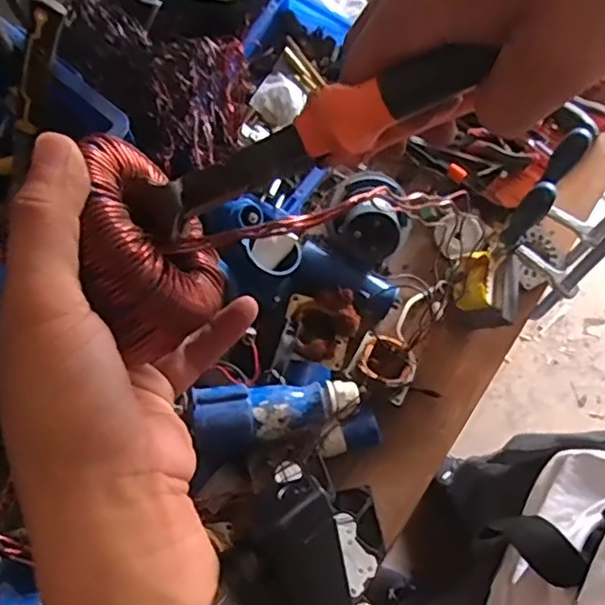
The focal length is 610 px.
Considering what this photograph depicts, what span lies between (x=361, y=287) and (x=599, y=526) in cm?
42.7

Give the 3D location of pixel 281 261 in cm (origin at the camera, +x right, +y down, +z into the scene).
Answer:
(-2.5, -5.0, 75.2)

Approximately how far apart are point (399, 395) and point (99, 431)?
57.1 cm

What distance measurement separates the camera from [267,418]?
0.656 meters

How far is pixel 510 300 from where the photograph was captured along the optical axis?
751mm

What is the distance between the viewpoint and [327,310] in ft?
2.472

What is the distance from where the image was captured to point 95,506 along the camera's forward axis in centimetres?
18.0

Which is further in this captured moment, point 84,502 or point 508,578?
point 508,578

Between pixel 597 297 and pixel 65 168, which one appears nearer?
pixel 65 168

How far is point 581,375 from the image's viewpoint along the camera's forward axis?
1.483 m

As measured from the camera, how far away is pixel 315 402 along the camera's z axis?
672mm

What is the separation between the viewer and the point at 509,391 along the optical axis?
1457 mm

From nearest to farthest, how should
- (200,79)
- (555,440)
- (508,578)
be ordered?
(508,578)
(555,440)
(200,79)

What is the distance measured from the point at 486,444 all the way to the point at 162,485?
1357 millimetres

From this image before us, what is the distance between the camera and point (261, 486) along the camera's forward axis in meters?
0.688

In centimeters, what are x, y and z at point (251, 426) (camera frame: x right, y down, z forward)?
(-5.5, 13.2, 65.0)

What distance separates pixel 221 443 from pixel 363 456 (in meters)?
0.173

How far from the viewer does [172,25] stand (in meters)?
0.908

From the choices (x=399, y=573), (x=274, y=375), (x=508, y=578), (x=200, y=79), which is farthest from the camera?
(x=399, y=573)

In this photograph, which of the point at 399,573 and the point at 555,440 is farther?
the point at 399,573

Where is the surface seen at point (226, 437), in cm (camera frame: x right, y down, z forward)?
(-8.1, 14.4, 65.2)

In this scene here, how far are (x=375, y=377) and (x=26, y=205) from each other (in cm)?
56.8

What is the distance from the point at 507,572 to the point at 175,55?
62.8 cm
